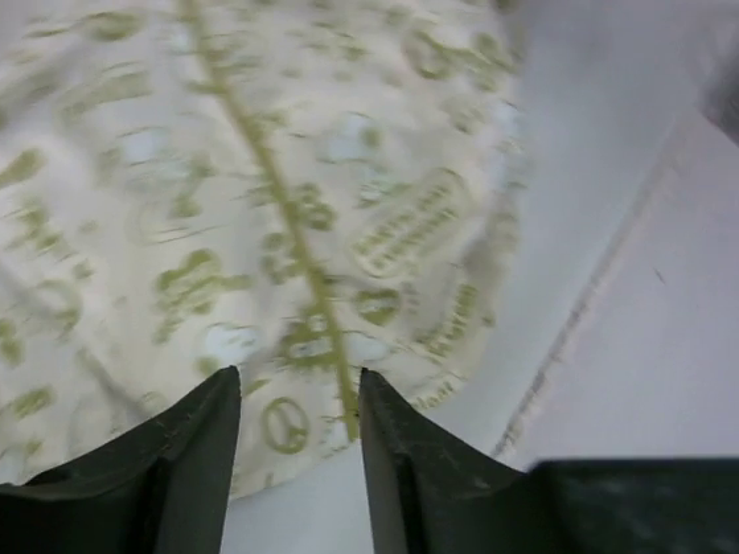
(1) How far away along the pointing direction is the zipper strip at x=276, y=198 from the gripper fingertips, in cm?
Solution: Approx. 15.5 cm.
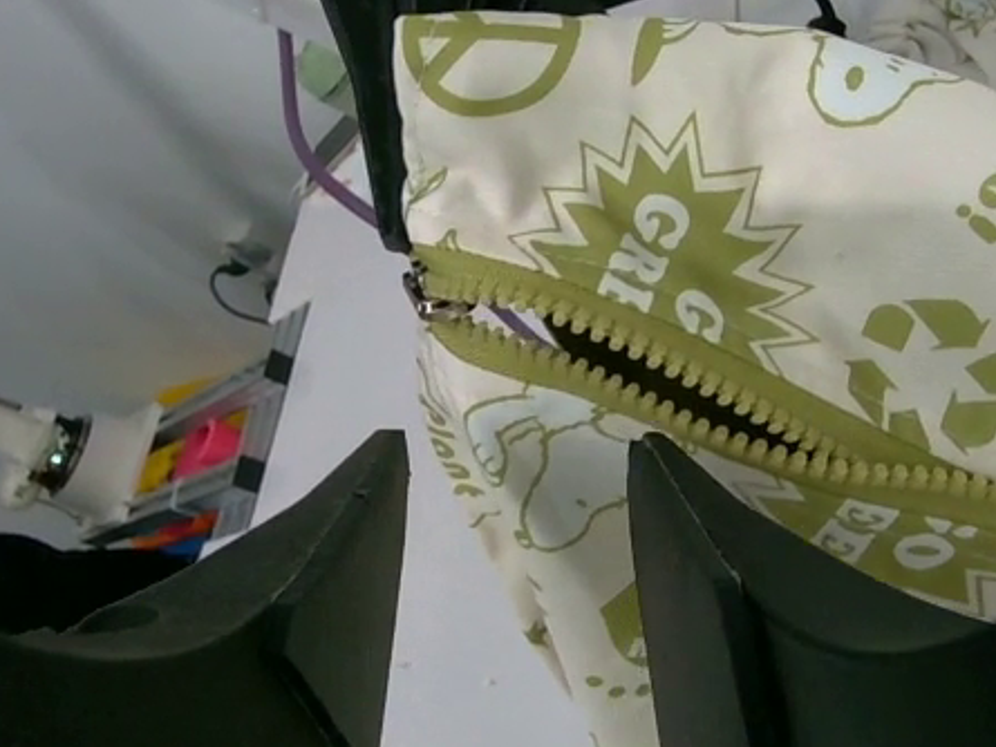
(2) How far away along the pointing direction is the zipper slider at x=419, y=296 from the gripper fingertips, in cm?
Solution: Approx. 3.2 cm.
